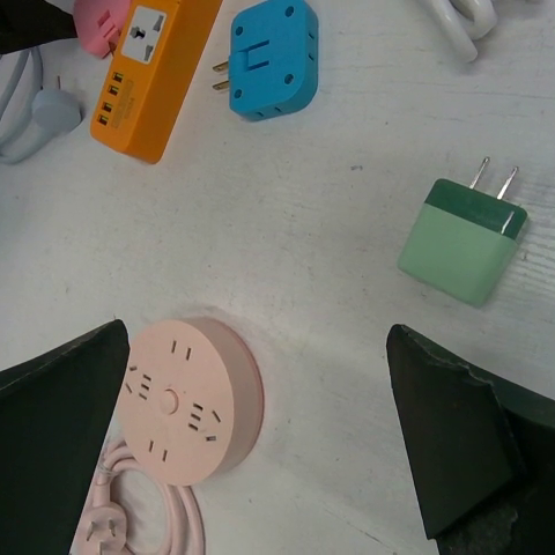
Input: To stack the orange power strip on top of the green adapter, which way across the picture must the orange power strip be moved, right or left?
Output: right
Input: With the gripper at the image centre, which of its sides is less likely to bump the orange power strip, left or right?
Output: right
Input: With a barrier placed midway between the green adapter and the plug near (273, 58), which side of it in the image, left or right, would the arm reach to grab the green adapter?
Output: right
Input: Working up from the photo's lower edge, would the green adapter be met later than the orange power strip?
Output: no
